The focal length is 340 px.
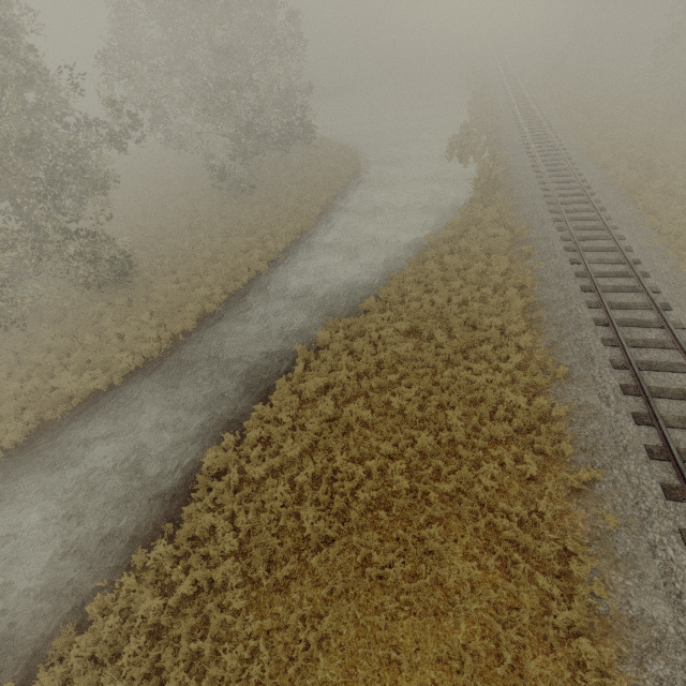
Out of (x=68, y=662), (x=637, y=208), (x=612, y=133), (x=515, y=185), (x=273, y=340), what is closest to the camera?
(x=68, y=662)

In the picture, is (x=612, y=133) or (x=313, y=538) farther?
(x=612, y=133)

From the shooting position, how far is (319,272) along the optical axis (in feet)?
60.8

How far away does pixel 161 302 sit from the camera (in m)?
17.3

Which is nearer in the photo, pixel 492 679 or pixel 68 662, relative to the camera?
pixel 492 679

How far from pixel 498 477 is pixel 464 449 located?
107 cm

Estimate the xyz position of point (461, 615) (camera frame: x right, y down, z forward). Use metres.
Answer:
(2.54, 5.84, 7.34)

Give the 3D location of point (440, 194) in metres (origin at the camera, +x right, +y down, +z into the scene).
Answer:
(6.72, -10.29, 23.77)

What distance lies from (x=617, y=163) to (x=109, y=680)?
1267 inches

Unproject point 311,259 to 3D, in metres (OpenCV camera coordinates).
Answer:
(-1.81, -4.77, 19.69)

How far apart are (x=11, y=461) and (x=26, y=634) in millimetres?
6328

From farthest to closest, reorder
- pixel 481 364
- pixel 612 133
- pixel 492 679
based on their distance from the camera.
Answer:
pixel 612 133 > pixel 481 364 > pixel 492 679

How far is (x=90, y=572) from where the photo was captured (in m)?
9.18

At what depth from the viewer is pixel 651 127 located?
1006 inches

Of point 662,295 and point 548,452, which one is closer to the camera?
point 548,452

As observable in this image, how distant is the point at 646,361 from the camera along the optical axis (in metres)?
10.4

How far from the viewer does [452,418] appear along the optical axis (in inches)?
407

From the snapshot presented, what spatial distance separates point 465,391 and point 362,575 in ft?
20.4

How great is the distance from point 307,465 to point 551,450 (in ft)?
22.5

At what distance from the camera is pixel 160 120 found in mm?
25219

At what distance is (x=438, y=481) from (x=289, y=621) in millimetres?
4858
